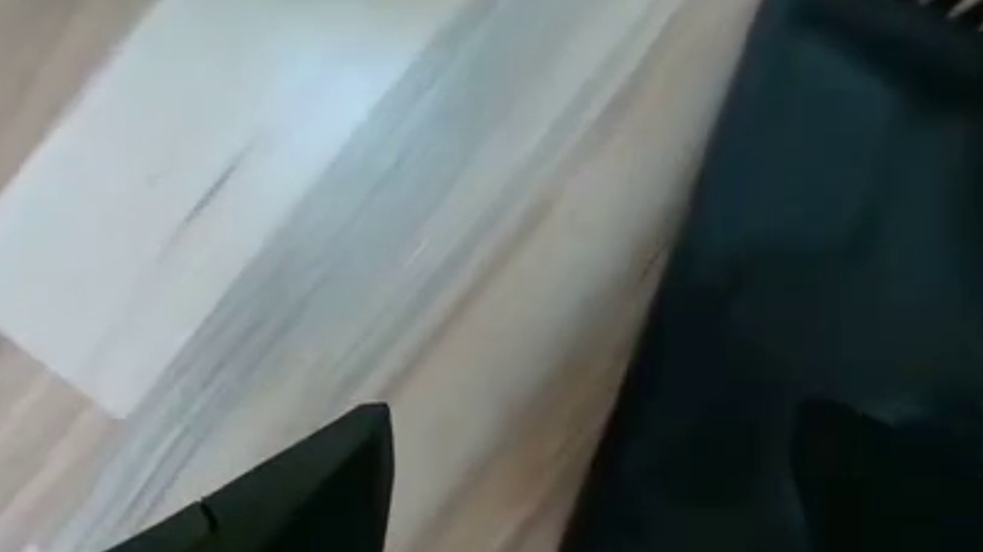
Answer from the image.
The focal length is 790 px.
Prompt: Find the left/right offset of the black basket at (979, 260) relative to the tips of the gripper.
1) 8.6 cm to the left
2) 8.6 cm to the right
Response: 2) 8.6 cm to the right

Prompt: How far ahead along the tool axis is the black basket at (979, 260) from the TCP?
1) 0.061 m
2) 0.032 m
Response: 1) 0.061 m

